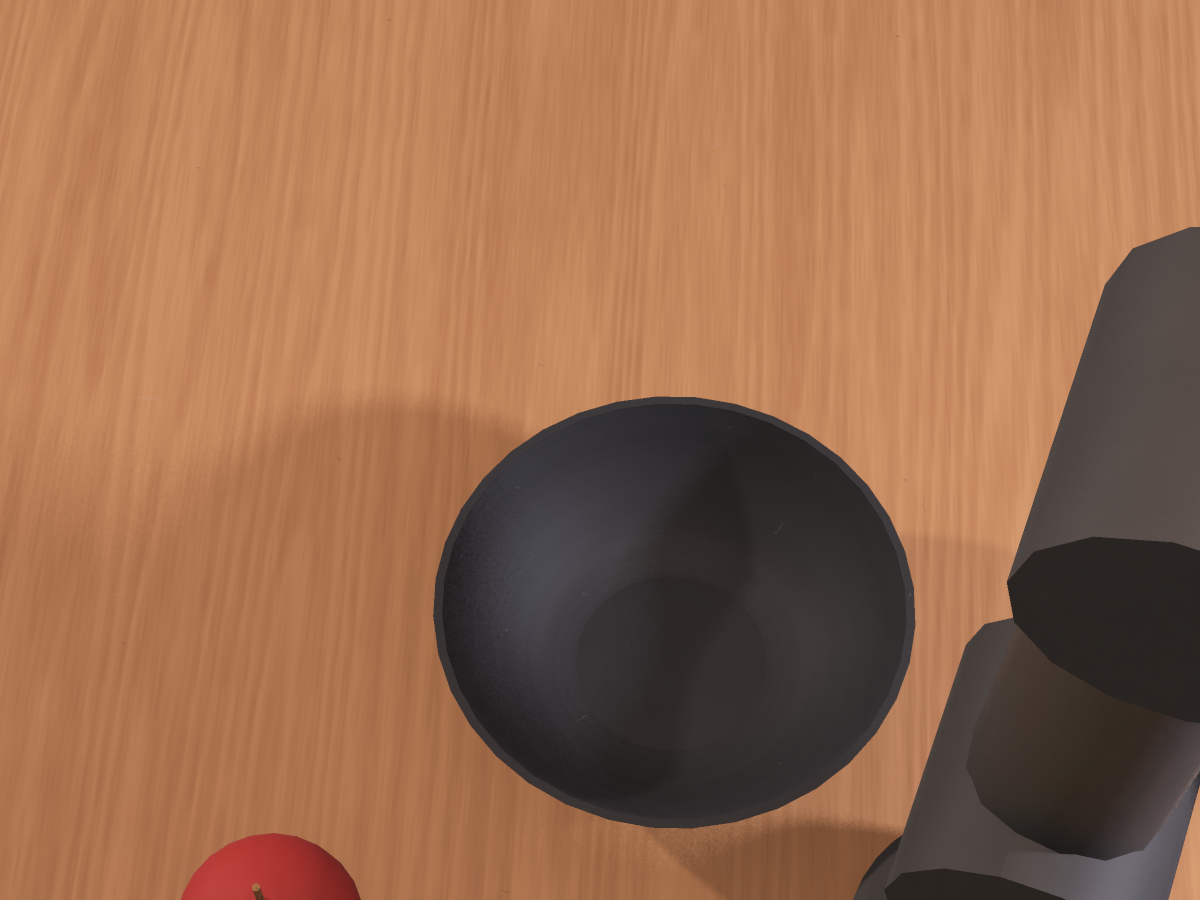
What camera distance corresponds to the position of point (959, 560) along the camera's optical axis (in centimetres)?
90.4

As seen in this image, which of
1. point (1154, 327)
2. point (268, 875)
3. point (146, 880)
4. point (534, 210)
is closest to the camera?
point (1154, 327)

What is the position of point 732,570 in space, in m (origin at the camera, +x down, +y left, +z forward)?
(0.043, -0.047, 0.897)

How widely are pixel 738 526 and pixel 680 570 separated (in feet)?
0.086

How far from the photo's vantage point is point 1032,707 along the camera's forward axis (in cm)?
60.3

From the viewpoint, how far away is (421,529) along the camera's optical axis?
35.90 inches

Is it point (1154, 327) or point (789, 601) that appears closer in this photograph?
point (1154, 327)

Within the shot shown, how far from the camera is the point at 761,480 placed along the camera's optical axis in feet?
2.914

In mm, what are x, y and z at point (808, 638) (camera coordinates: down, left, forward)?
(66, -73, 879)

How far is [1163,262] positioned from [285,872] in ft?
1.251

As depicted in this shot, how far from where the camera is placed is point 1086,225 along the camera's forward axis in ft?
3.208

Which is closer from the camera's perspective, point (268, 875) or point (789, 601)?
point (268, 875)

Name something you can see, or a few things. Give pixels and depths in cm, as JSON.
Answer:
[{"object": "bowl", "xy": [674, 612], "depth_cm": 89.0}]

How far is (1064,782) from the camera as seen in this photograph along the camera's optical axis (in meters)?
0.616

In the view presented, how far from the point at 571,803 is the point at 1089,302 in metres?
0.303

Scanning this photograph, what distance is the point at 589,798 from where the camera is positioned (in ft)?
2.709

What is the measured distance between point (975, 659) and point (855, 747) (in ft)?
0.401

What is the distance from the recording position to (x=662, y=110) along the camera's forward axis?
1.007 metres
